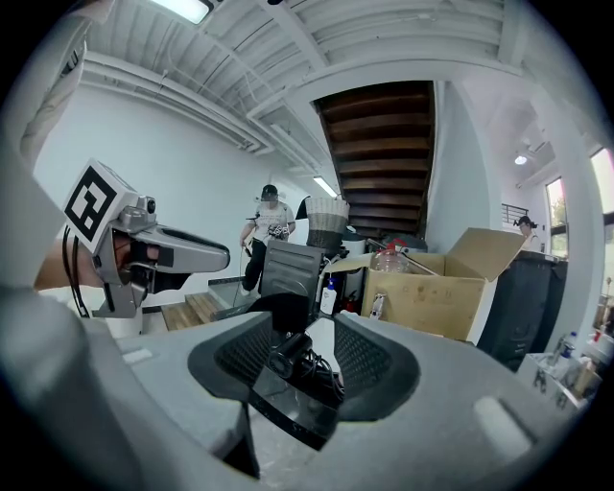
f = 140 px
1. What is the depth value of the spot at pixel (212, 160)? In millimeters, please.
Maybe 1727 millimeters.
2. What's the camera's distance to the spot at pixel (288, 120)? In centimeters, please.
Roughly 170.8 centimeters.
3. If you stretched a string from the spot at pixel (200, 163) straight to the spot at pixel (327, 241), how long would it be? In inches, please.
About 78.2 inches.
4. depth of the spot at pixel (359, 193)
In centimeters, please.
219.3 centimeters from the camera.
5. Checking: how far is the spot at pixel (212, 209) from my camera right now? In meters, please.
1.874 meters or so.
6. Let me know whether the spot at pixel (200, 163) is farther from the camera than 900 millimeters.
Yes.
